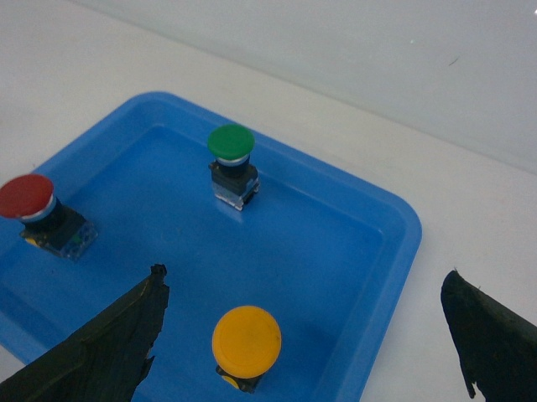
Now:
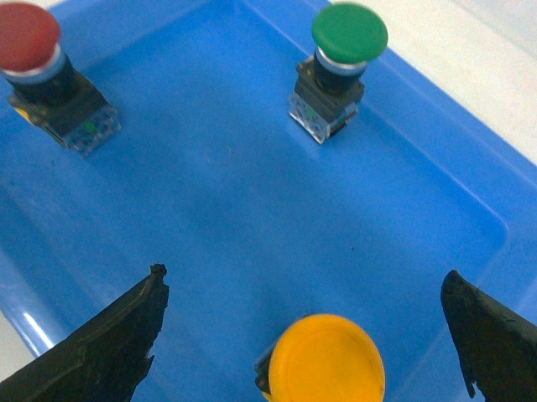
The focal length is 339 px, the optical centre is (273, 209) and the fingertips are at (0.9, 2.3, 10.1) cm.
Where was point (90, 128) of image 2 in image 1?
[77, 240]
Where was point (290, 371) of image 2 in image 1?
[223, 341]
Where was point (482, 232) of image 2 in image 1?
[365, 239]
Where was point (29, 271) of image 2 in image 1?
[50, 347]
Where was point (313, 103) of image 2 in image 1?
[226, 186]
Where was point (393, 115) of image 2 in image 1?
[285, 178]
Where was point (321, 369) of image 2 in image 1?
[240, 335]
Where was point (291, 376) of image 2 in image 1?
[223, 344]
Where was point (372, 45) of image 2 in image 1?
[246, 145]
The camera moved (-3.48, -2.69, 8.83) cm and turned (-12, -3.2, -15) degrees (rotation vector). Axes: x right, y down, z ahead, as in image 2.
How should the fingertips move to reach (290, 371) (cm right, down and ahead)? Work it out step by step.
Match in image 1: (223, 341)
Lens distortion: small
Without the rotation = (223, 341) rotated by (12, 3.2, 15) degrees = (223, 251)
Shift in y = 251 - 371 = -120 px
Pixels from centre = 251 - 209 = 42 px
Depth = (focal length * move down - pixels from centre * move ahead) / shift = (339 * (-2.69) - 42 * 8.83) / (-120) = (-911.91 - 370.86) / (-120) = -1282.77 / (-120) = 10.7 cm
Right of the camera = (x - centre x) * depth / focal length = (290 - 273) * 10.7 / 339 = 0.5 cm
Down from the camera = (y - centre y) * depth / focal length = (371 - 209) * 10.7 / 339 = 5.1 cm
Offset = (right, down, depth) - fingertips = (0.5, 5.1, 10.7) - (0.9, 2.3, 10.1) = (-0.4, 2.8, 0.6) cm
Between the fingers? no
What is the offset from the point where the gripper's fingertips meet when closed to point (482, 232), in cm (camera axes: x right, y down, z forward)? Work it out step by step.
Match in image 1: (365, 239)
Lens distortion: small
Without the rotation = (365, 239) rotated by (12, 3.2, 15) degrees = (383, 194)
Shift in x = 383 - 482 = -99 px
Pixels from centre = 383 - 273 = 110 px
Depth = (focal length * move right - pixels from centre * move ahead) / shift = (339 * (-3.48) - 110 * 8.83) / (-99) = (-1179.72 - 971.3) / (-99) = -2151.02 / (-99) = 21.7 cm
Right of the camera ≈ 13.6 cm
Down from the camera ≈ 1.5 cm
Offset = (right, down, depth) - fingertips = (13.6, 1.5, 21.7) - (0.9, 2.3, 10.1) = (12.7, -0.8, 11.6) cm
Between the fingers? no
